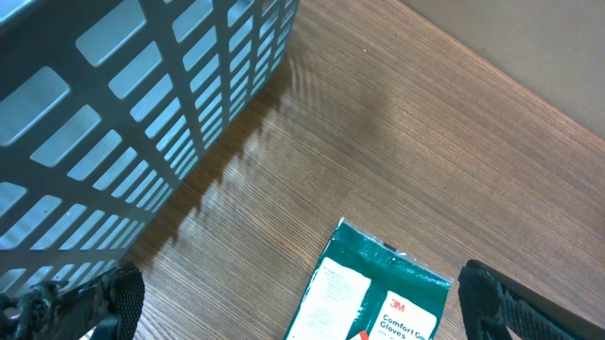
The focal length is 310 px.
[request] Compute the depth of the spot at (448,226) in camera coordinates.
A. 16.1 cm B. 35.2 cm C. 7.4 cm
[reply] B
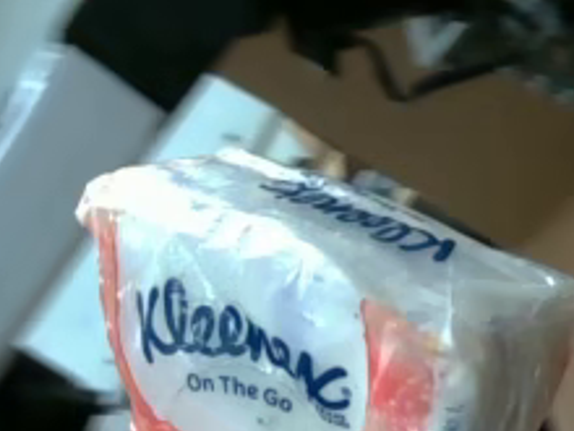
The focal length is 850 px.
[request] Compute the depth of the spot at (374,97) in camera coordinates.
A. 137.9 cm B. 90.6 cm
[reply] B
